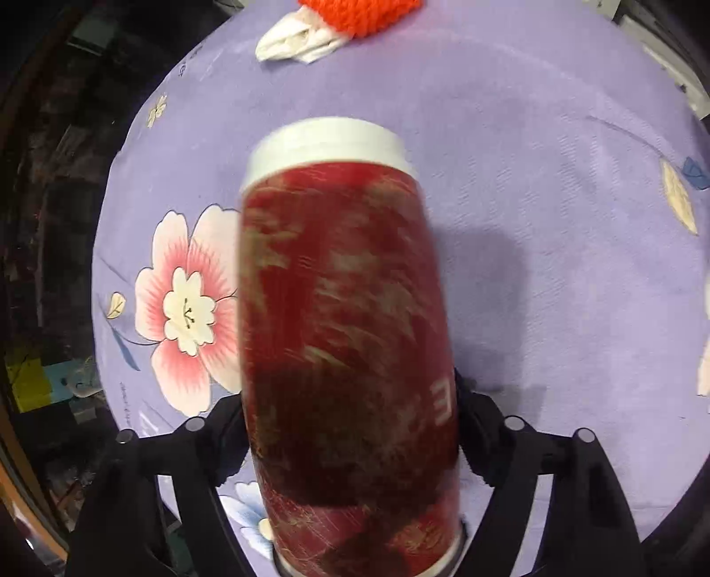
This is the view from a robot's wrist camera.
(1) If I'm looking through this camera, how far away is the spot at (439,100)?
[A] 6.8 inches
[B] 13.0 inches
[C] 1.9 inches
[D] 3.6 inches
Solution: [D]
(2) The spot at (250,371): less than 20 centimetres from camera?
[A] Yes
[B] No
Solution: [A]
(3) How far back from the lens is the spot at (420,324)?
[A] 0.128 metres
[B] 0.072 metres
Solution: [B]
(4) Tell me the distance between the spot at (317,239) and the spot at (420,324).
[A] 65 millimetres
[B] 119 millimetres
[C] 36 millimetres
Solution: [C]
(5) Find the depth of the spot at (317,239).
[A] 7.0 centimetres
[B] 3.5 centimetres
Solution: [A]
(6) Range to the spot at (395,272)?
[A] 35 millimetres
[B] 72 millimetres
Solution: [B]
